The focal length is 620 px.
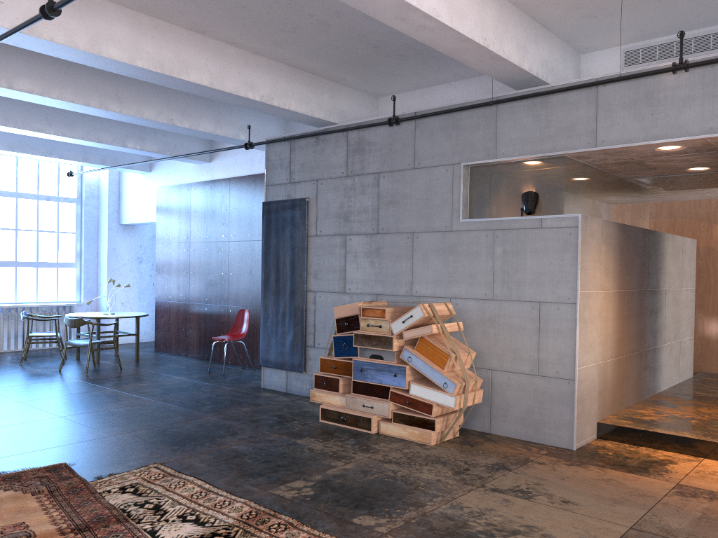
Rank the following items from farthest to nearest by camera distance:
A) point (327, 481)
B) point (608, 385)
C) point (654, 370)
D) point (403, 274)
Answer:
1. point (654, 370)
2. point (403, 274)
3. point (608, 385)
4. point (327, 481)

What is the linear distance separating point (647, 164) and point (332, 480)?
171 inches

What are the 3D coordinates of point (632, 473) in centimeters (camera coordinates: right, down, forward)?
(199, 154, 500)

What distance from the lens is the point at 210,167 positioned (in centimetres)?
1089

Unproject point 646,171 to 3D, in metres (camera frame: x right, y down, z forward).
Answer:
(2.79, -1.19, 6.66)

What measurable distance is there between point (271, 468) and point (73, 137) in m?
6.56

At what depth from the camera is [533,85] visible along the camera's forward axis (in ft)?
20.2

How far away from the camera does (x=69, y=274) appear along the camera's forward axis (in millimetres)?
12653

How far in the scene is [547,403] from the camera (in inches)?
228

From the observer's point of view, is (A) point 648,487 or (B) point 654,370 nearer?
(A) point 648,487

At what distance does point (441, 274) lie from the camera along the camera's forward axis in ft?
21.5

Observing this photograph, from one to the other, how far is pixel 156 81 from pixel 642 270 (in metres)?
5.61

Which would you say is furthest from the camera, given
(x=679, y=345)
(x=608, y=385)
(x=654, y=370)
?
(x=679, y=345)

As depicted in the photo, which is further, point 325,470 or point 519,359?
point 519,359

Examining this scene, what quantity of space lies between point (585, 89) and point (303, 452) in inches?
161

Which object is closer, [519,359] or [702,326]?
[519,359]

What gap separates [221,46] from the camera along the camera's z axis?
255 inches

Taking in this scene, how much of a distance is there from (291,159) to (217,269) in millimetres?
3445

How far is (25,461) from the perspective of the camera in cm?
501

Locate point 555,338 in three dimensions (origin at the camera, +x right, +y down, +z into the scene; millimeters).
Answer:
(1577, 520, 5749)

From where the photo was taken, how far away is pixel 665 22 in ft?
19.0

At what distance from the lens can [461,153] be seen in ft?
21.0

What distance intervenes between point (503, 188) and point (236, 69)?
123 inches
